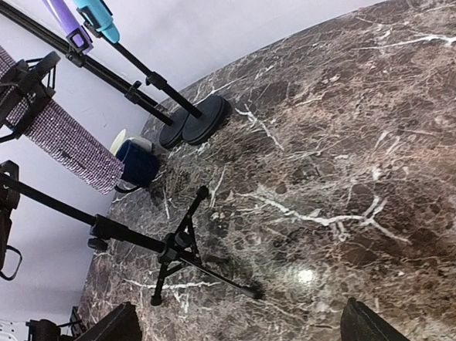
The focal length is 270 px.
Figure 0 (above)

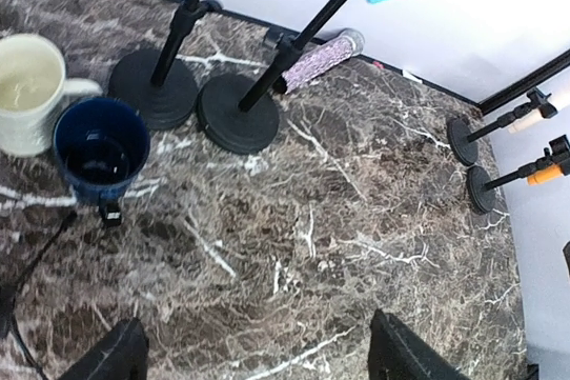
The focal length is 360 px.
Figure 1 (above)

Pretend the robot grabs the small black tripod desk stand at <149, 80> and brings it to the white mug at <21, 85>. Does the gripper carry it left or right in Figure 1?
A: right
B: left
B: left
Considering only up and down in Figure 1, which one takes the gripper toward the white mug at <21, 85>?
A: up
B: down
A: up
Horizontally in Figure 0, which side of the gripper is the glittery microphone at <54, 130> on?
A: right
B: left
B: left
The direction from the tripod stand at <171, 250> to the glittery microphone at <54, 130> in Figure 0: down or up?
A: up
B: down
A: up
